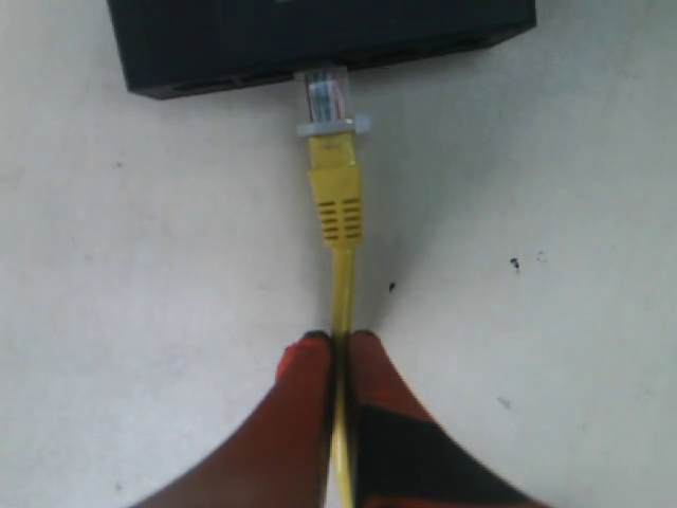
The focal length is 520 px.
Seen from the camera, the point at (x=482, y=433) lies at a depth of 14.3 centimeters.
Seen from the camera, the point at (x=289, y=50) lies at a depth of 9.9 centimeters.
Seen from the camera, the point at (x=462, y=321) lies at a depth of 13.8 centimeters.
Seen from the camera, the point at (x=339, y=289) lies at a depth of 11.9 centimeters.
Seen from the camera, the point at (x=223, y=23) lies at a depth of 9.8 centimeters.
Seen from the camera, the point at (x=526, y=346) lies at a depth of 14.0 centimeters.
